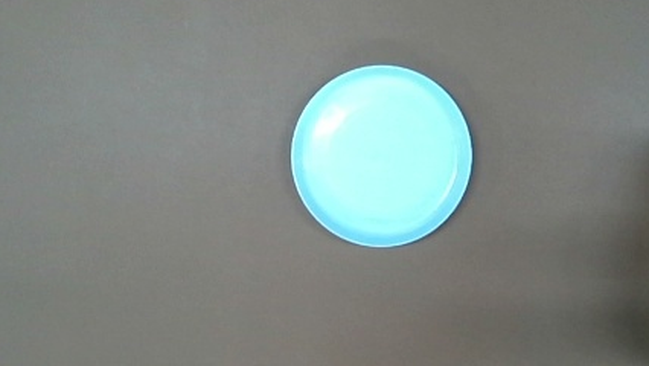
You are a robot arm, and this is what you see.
Prompt: Give me the width of the blue plate, please. In mm, please. No need to be exact.
Response: Somewhere near 186 mm.

